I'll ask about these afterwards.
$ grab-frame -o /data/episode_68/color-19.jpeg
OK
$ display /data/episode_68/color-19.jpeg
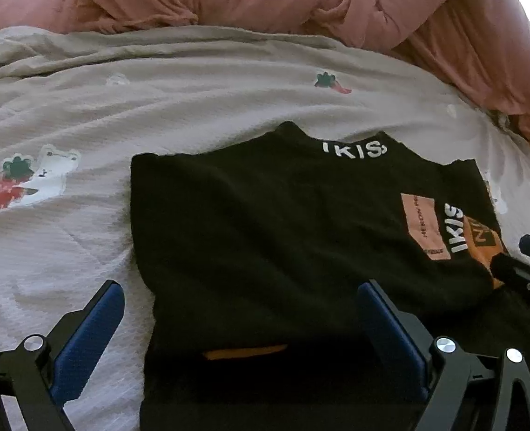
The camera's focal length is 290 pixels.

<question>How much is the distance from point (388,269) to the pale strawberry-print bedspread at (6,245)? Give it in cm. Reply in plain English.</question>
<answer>I get 28.2 cm.</answer>
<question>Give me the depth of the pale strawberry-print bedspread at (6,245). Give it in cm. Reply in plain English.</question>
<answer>That's 15.0 cm.</answer>
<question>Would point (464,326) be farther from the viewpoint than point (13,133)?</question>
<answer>No.</answer>
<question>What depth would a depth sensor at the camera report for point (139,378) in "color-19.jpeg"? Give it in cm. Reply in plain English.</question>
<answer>Close to 12.7 cm.</answer>
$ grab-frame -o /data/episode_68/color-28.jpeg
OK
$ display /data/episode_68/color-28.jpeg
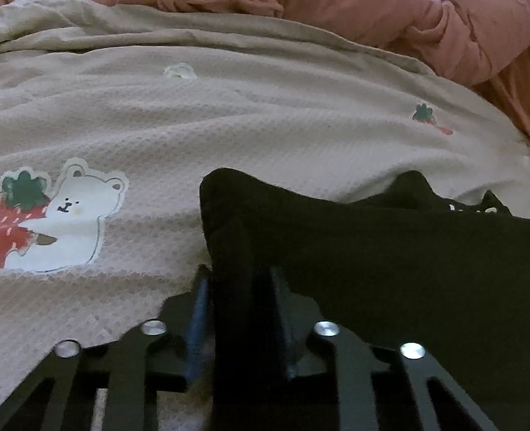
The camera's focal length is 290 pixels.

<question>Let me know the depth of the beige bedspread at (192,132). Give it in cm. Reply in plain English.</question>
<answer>That's 18.3 cm.</answer>
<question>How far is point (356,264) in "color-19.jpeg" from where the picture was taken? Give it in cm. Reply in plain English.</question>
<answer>18.3 cm or so.</answer>
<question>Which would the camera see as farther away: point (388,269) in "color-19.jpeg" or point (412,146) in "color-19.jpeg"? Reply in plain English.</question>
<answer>Point (412,146) in "color-19.jpeg" is the more distant one.</answer>
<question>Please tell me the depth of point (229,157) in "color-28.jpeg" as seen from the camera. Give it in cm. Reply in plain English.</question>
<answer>I'd say 18.4 cm.</answer>
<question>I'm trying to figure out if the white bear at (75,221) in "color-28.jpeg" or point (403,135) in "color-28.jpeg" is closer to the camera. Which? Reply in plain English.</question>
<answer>That would be the white bear at (75,221) in "color-28.jpeg".</answer>
